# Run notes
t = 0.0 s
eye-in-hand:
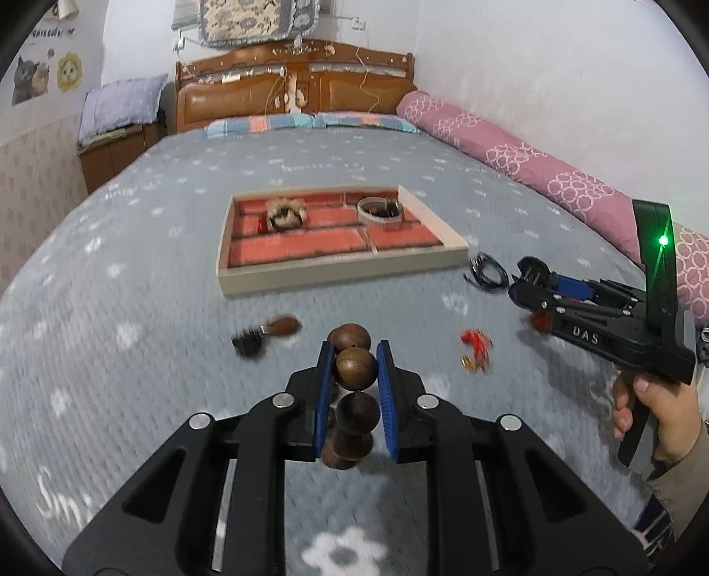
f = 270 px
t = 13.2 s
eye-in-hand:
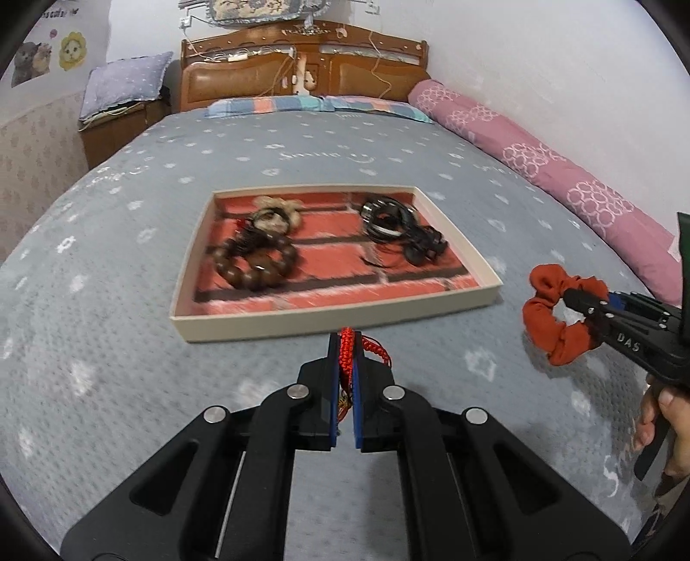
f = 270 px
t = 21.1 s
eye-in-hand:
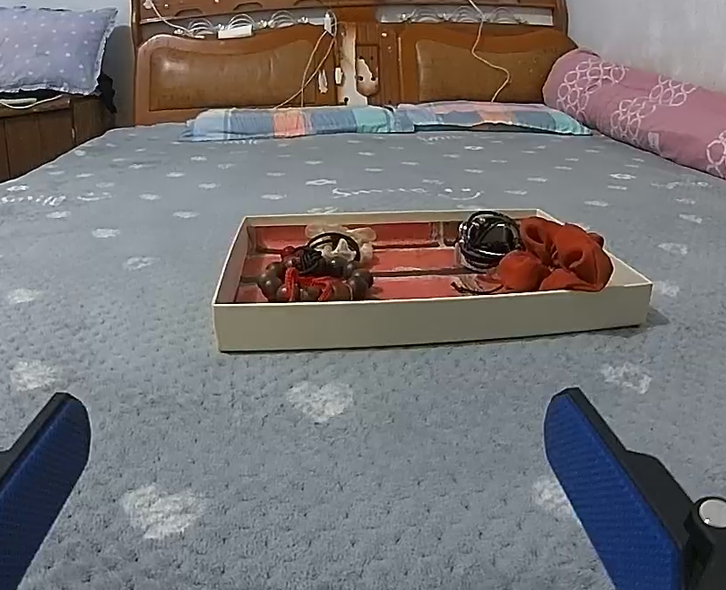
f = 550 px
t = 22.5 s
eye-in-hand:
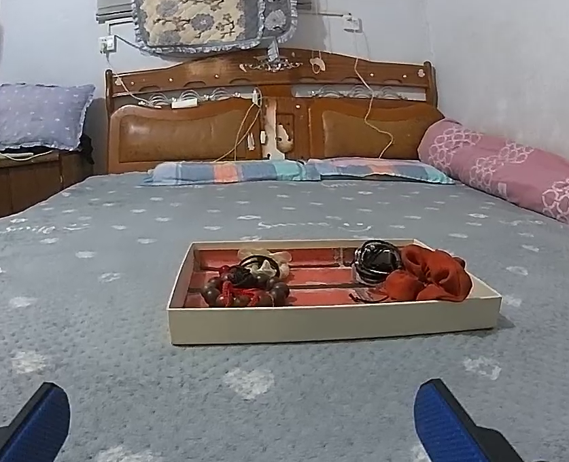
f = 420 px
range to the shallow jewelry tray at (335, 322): 36.2 cm.
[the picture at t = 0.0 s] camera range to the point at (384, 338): 26.6 cm.
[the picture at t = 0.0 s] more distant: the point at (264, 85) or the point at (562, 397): The point at (264, 85).
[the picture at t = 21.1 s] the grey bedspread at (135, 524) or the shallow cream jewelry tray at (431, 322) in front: The grey bedspread.
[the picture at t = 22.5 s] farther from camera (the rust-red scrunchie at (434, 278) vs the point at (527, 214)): The point at (527, 214).
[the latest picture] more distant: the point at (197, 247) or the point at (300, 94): The point at (300, 94).
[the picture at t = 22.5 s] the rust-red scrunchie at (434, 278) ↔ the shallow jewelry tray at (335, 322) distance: 11.6 cm.
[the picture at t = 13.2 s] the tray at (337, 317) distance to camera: 22.0 cm.
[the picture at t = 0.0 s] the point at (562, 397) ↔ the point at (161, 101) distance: 232.2 cm.
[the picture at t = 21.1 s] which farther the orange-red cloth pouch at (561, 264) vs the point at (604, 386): The orange-red cloth pouch at (561, 264).
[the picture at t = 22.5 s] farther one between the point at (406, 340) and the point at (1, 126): The point at (1, 126).
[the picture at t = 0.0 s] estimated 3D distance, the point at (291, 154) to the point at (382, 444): 86.3 cm.
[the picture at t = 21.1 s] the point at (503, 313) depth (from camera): 37.6 cm.
